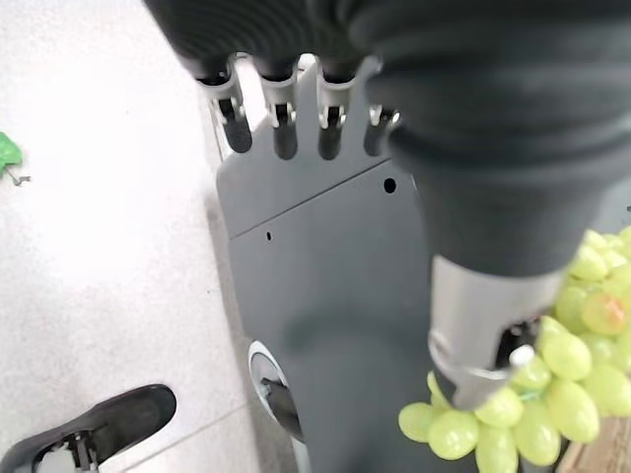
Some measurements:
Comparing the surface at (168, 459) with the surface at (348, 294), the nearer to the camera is the surface at (348, 294).
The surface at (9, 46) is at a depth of 17.9 inches.
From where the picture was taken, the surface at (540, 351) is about 6.3 inches away.
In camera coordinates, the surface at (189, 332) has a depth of 20.0 inches.
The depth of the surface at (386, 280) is 9.6 inches.
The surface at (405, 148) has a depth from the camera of 2.4 inches.
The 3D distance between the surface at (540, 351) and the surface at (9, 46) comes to 29.4 inches.
